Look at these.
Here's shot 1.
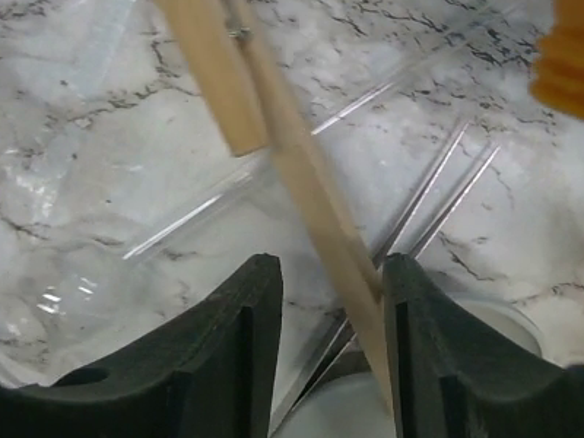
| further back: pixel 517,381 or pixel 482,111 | Pixel 482,111 |
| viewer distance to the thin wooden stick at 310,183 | 162 millimeters |
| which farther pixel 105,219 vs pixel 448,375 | Pixel 105,219 |
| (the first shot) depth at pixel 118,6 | 158 millimeters |
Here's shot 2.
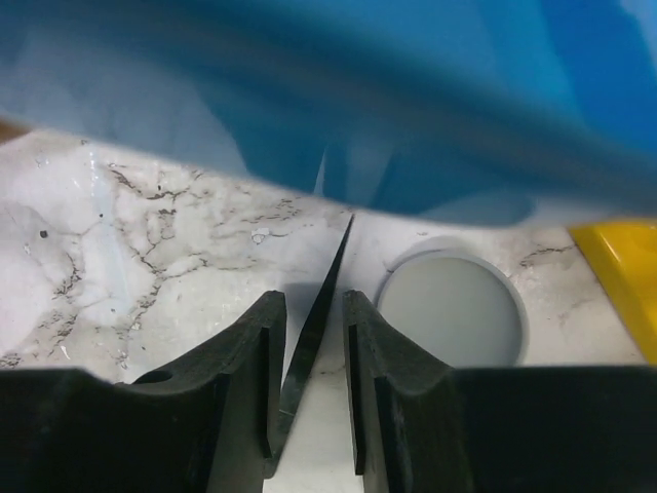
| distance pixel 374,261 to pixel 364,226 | 14 millimeters |
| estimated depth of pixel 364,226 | 150 millimeters |
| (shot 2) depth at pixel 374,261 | 152 millimeters |
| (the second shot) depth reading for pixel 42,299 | 168 millimeters |
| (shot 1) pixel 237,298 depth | 112 millimeters |
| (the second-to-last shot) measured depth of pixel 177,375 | 76 millimeters |
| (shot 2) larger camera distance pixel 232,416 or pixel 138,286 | Pixel 138,286 |
